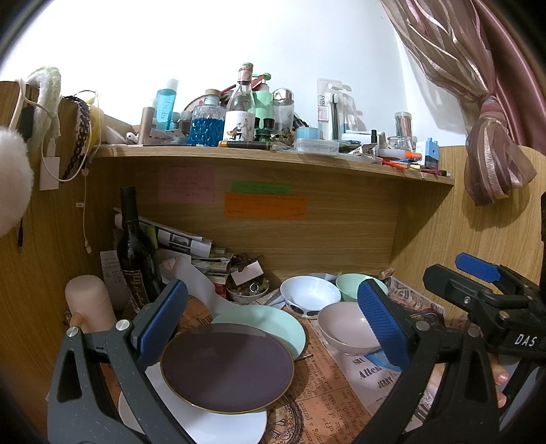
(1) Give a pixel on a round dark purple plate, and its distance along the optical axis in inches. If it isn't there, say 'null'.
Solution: 227,366, 10 in
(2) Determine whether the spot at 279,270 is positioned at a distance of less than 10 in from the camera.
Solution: no
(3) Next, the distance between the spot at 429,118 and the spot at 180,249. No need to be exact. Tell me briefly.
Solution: The estimated distance from the spot at 180,249 to the spot at 429,118 is 30 in.
